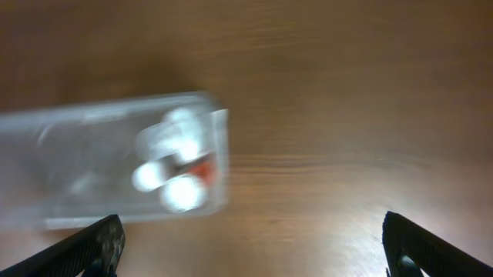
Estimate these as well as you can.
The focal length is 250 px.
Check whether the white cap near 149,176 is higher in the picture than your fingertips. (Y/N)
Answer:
Y
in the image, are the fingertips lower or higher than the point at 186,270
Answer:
higher
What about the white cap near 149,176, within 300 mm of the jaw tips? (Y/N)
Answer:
Y
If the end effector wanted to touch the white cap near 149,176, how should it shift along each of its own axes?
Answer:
left 100 mm, down 74 mm, forward 148 mm
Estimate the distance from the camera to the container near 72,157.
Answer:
approximately 389 mm
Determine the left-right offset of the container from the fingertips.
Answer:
left 271 mm
